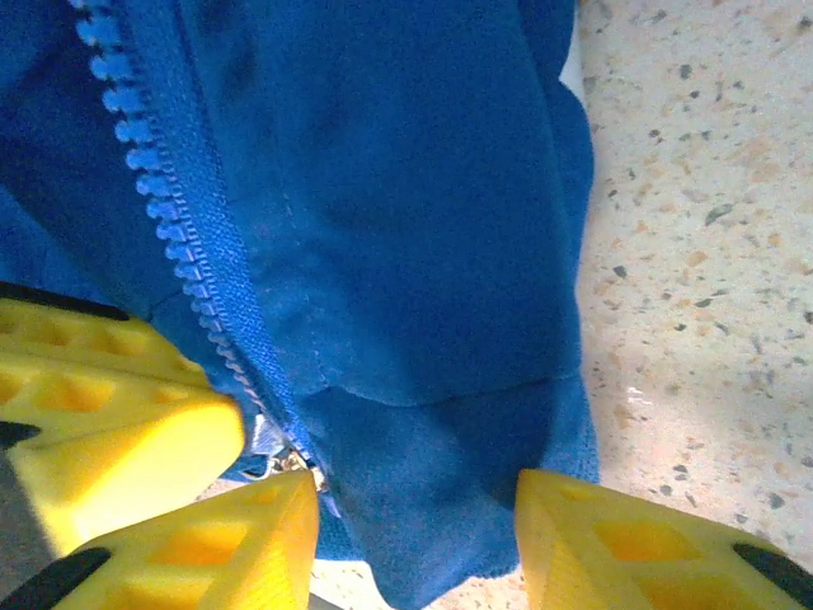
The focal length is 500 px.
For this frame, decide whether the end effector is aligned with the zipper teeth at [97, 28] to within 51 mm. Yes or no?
no
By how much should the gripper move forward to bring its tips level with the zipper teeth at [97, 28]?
About 0.8 in, forward only.
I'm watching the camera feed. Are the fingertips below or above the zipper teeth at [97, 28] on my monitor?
In the picture, the fingertips are below the zipper teeth at [97, 28].
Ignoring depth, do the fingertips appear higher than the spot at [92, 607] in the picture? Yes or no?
Yes.
